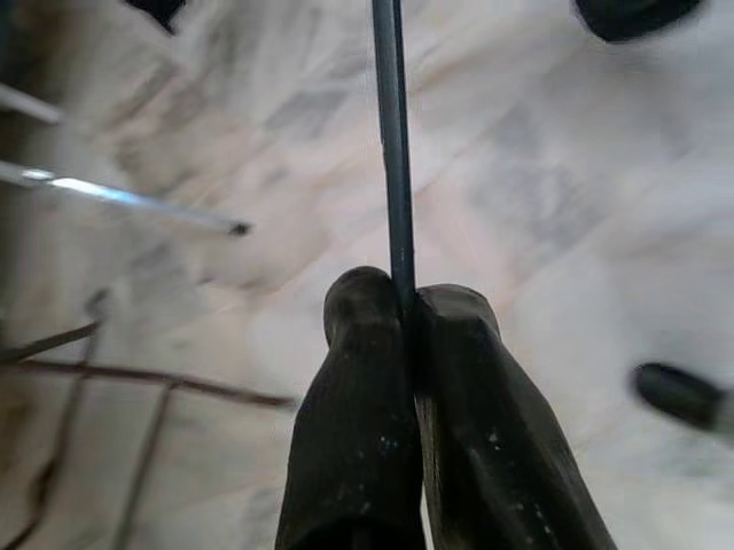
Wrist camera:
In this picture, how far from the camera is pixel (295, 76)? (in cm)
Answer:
96.3 centimetres from the camera.
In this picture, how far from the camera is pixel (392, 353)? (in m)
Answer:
Pixel (392, 353) sits about 0.074 metres away.
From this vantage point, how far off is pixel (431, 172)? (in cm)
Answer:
85.1 centimetres, roughly.
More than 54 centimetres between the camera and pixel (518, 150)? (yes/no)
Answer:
yes
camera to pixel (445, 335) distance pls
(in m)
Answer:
Roughly 0.070 metres from the viewpoint.
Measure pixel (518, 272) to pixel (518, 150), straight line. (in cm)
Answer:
Close to 21.8 centimetres.
